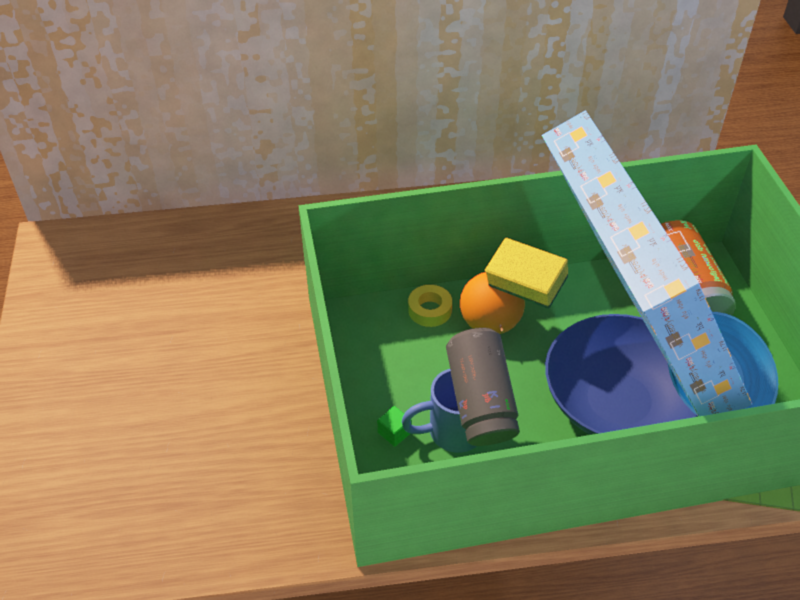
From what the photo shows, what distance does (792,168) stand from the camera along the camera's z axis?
280.0 cm

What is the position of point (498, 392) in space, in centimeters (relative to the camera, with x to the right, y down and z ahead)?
(10.5, 9.9, 103.0)

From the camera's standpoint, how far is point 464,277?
1.324 meters

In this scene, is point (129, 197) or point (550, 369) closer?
point (550, 369)

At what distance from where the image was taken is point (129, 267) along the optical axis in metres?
1.349

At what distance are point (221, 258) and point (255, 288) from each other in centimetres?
7.9

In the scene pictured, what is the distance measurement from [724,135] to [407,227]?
197.1 centimetres

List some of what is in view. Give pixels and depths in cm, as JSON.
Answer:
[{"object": "box", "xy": [649, 268], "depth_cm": 90.4}]

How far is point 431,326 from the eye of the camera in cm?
126.9

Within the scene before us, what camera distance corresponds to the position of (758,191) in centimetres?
125.4

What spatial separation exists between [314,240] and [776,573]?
130.0cm

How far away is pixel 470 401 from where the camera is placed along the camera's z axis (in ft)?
3.383

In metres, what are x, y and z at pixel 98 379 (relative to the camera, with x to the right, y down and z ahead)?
(-0.380, 0.100, 1.217)

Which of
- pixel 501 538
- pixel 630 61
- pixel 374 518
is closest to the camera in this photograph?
pixel 374 518

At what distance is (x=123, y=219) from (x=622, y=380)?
2.452 feet

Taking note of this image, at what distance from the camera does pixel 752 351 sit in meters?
1.145

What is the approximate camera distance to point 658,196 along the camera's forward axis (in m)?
1.282

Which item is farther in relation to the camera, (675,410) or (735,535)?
(675,410)
